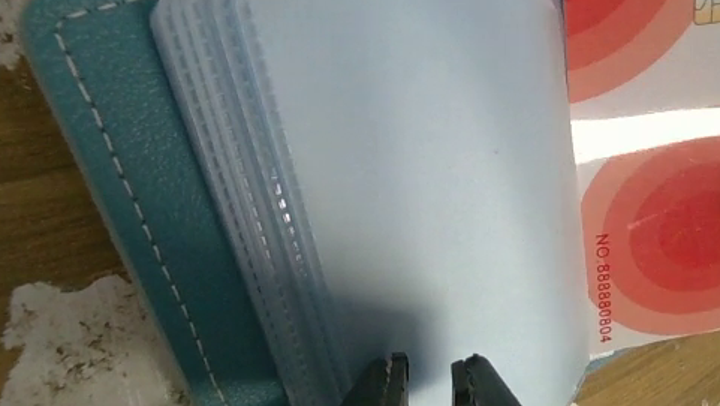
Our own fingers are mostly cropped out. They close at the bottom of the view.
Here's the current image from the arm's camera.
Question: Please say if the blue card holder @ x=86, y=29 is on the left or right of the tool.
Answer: Left.

